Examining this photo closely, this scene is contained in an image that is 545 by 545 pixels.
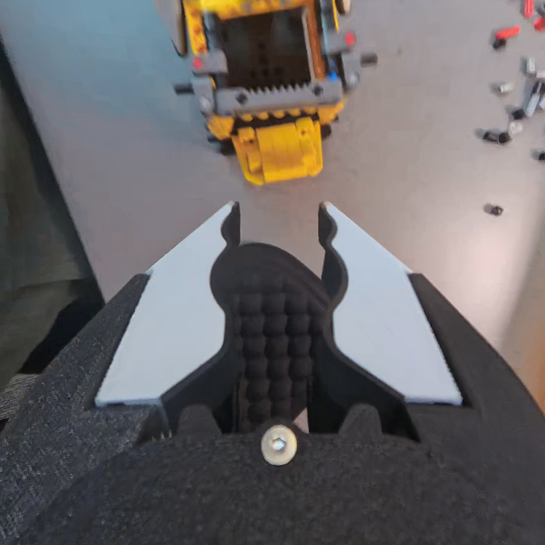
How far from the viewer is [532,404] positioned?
2.49 inches

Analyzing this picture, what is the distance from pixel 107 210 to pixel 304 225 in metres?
0.143

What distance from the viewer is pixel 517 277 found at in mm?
250

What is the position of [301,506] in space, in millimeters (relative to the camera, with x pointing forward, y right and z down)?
(49, 4, 32)

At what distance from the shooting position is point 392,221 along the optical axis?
23.8 cm

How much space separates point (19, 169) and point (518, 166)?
357 millimetres

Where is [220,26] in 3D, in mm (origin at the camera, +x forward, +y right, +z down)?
(126, -22, -105)

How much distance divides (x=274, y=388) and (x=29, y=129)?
254 mm

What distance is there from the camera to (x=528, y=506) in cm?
5.1

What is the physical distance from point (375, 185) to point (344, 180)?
2.4cm

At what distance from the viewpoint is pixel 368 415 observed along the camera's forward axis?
0.202 ft

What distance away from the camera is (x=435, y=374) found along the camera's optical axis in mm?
68

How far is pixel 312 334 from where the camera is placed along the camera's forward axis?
23.8cm

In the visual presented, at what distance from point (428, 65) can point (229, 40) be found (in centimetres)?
15.5

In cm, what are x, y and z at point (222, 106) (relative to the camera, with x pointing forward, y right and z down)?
(13.0, -2.1, -7.1)

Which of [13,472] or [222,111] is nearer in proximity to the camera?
[13,472]

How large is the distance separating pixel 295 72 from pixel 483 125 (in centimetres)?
16.3

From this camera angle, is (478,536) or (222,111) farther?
(222,111)

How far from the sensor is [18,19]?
0.658 ft

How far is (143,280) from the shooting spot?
0.304ft

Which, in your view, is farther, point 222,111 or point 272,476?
point 222,111
